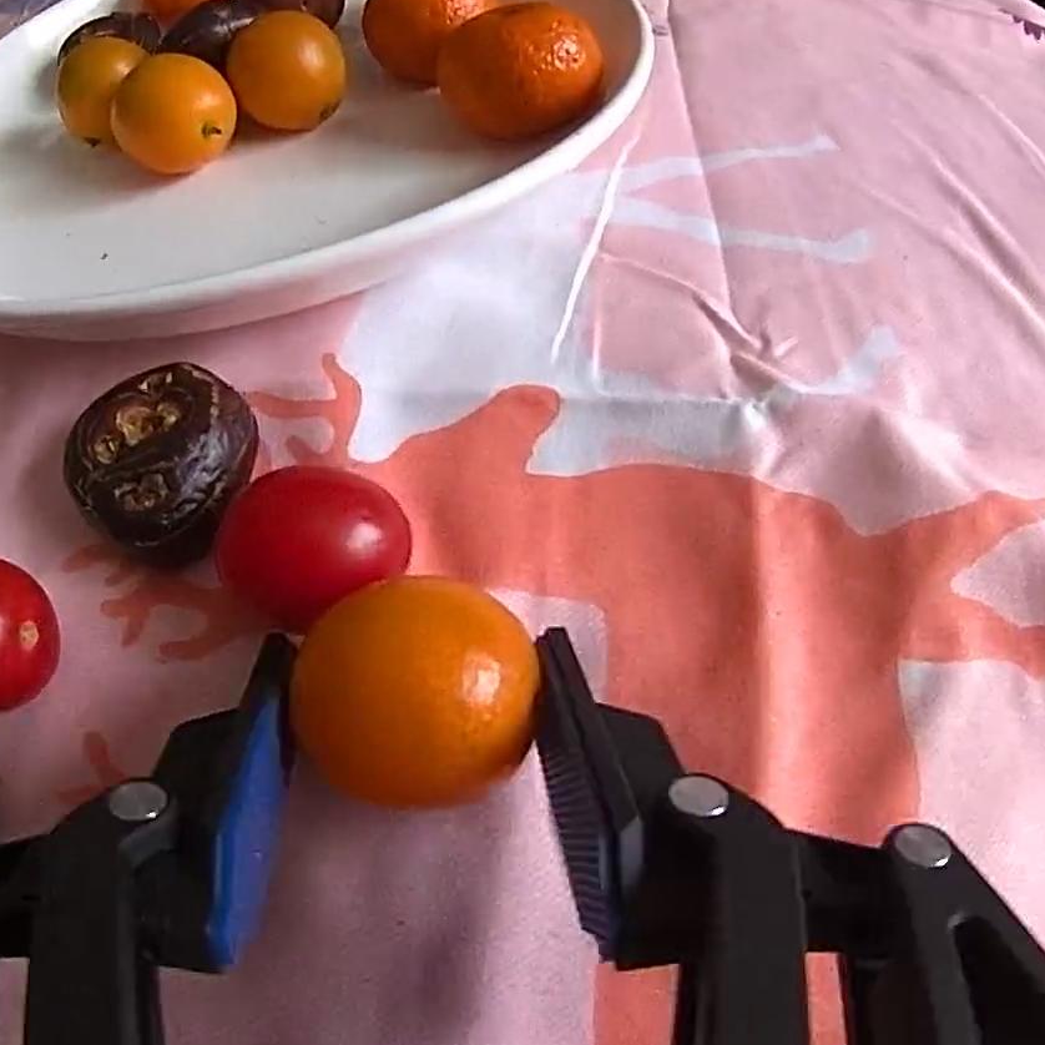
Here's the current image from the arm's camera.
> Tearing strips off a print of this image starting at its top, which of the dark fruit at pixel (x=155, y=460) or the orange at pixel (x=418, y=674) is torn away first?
the dark fruit
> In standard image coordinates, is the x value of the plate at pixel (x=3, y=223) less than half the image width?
yes
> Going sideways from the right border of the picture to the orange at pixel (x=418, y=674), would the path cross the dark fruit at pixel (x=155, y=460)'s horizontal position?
no
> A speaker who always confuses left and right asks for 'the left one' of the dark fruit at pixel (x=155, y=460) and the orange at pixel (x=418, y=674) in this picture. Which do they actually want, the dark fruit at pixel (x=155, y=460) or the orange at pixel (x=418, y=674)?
the orange
